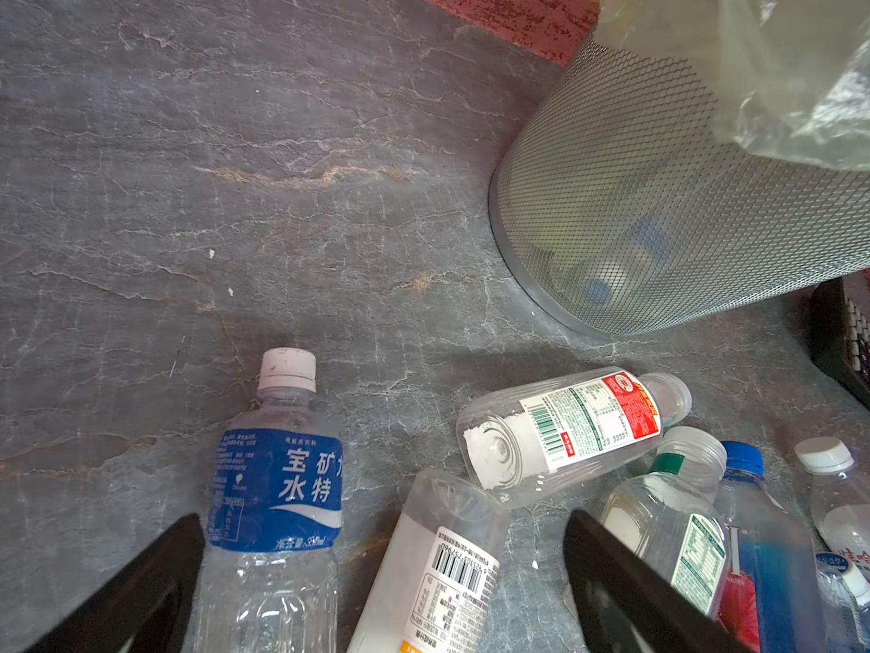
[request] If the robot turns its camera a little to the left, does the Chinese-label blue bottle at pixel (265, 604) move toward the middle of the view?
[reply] Yes
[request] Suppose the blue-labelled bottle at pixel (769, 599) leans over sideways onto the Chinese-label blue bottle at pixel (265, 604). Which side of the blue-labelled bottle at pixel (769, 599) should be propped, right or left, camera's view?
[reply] Left
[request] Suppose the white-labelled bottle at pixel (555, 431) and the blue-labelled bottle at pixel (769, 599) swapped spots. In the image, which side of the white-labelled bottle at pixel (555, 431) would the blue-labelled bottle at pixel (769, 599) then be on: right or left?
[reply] Left
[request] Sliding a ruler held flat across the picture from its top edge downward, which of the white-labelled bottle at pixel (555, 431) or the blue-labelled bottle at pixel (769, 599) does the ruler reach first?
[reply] The white-labelled bottle
